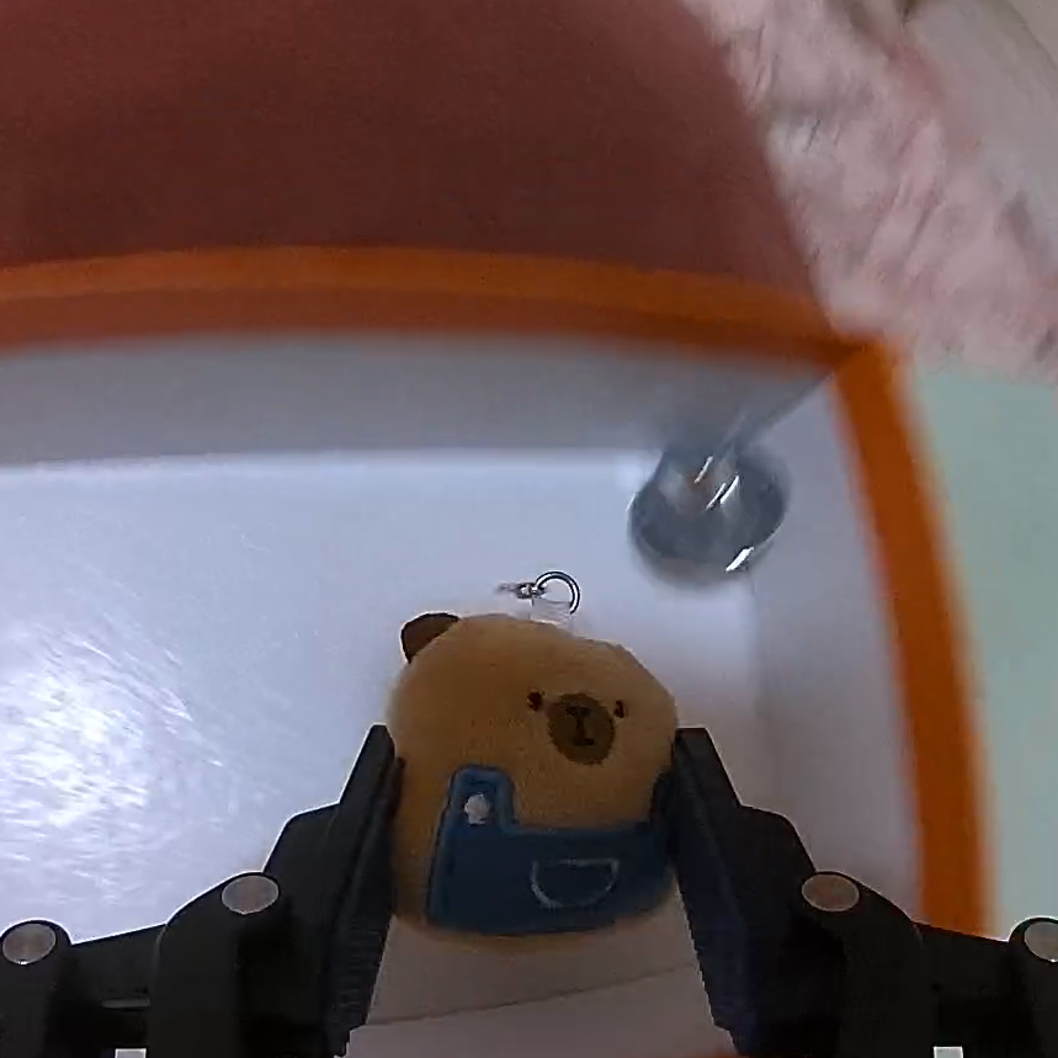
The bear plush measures 1.5 inches across.
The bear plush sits 4.1 inches from the camera.
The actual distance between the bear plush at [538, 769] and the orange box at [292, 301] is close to 3.0 inches.
